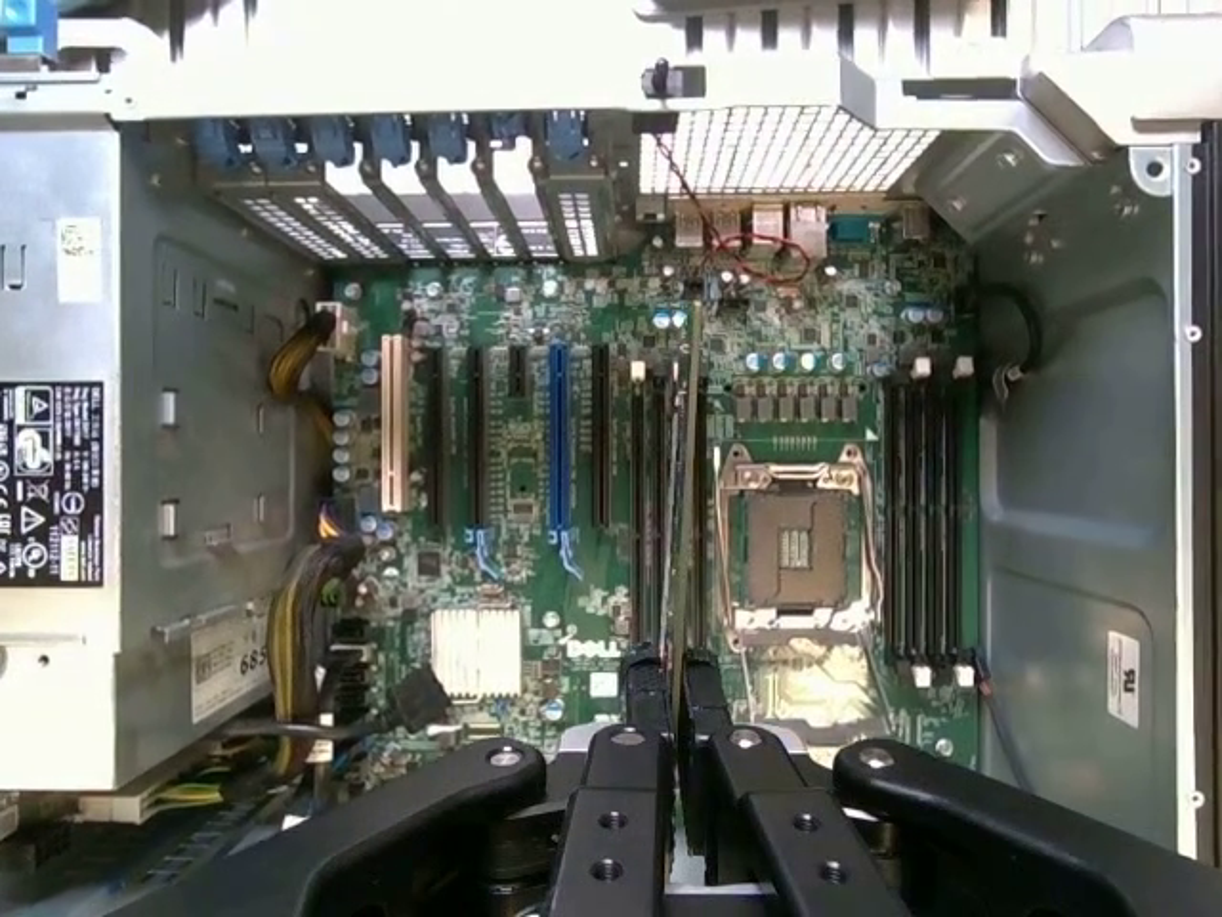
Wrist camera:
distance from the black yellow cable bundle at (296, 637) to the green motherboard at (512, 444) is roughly 5.3 inches
